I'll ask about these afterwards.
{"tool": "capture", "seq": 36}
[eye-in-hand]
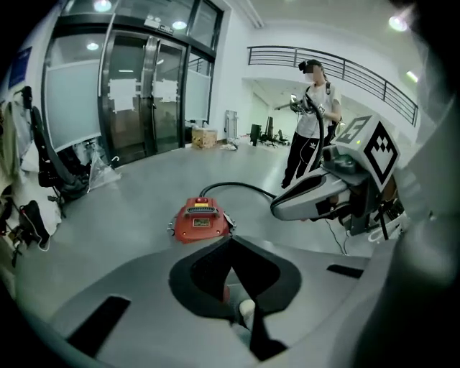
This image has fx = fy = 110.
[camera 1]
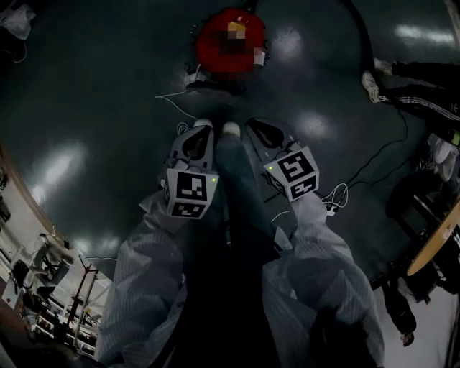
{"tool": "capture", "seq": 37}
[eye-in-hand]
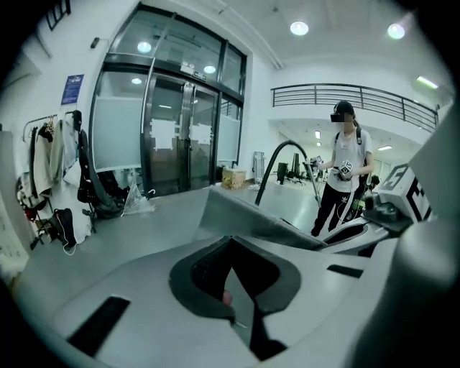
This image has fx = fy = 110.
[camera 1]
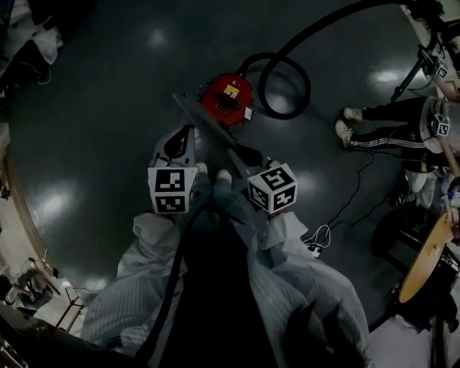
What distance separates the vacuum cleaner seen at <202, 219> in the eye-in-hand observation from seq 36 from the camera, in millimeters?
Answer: 411
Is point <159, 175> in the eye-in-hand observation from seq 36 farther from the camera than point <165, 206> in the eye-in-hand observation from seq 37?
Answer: No.
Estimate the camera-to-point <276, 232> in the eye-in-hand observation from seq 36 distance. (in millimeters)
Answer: 919
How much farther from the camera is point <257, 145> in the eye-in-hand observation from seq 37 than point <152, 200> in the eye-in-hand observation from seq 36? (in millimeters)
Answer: 2539
